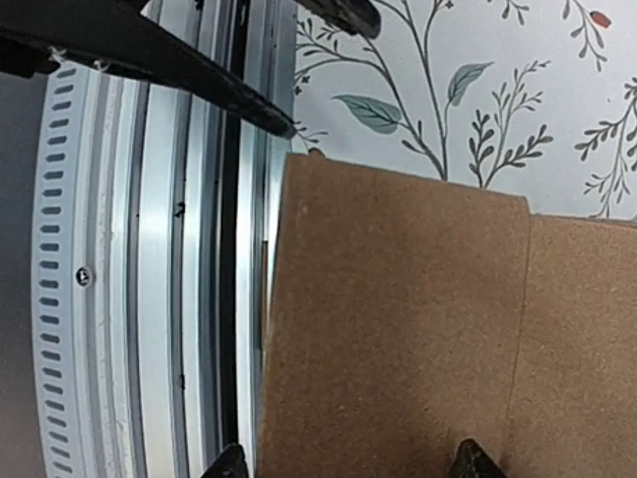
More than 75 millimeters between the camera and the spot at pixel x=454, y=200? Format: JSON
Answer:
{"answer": true}
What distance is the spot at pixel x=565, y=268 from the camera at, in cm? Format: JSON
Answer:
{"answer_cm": 10.5}
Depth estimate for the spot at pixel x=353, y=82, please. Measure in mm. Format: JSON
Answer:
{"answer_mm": 216}
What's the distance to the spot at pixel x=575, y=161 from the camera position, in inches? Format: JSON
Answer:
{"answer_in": 7.4}
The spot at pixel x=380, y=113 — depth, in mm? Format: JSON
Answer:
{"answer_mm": 212}
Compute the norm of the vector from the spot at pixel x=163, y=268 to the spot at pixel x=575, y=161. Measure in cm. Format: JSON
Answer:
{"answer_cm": 20.7}
